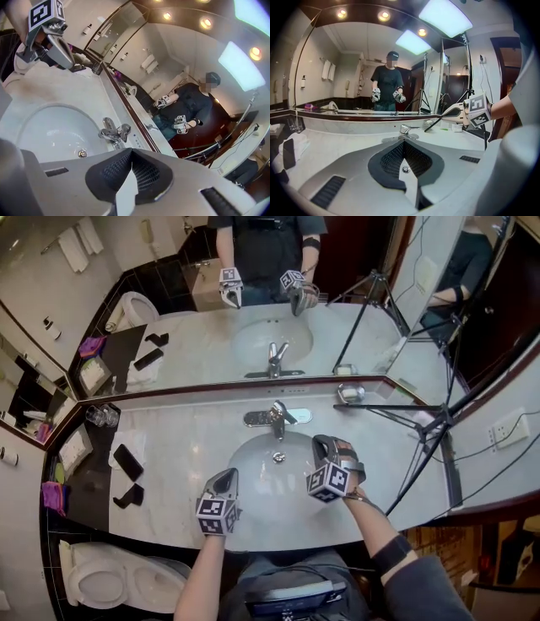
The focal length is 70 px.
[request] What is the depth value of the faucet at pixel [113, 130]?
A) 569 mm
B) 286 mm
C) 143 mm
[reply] B
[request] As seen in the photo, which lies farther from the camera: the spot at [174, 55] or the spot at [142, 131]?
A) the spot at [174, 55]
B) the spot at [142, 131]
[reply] A
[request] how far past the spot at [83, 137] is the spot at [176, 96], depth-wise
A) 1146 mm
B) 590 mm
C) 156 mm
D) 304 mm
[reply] B
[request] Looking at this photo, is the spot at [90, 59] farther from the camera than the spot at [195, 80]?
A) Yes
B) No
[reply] B
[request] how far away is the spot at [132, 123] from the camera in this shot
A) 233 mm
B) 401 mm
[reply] B
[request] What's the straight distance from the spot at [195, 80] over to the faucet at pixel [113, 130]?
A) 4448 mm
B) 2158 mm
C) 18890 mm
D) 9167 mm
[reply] B
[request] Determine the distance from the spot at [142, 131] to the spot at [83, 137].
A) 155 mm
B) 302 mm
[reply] B
